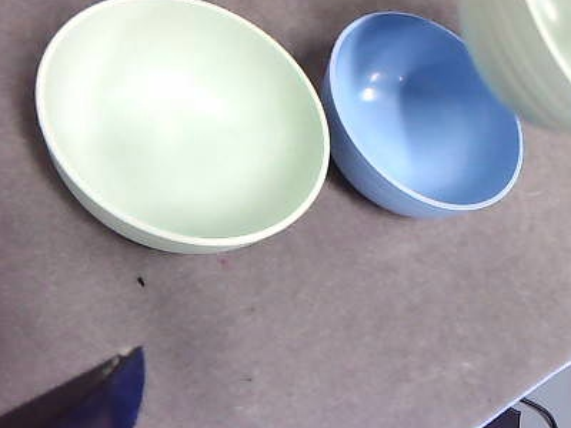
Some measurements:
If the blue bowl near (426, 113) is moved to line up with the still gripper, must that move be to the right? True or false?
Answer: False
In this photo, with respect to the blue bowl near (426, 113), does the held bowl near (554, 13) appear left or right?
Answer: Right
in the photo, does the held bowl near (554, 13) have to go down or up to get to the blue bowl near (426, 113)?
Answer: Down
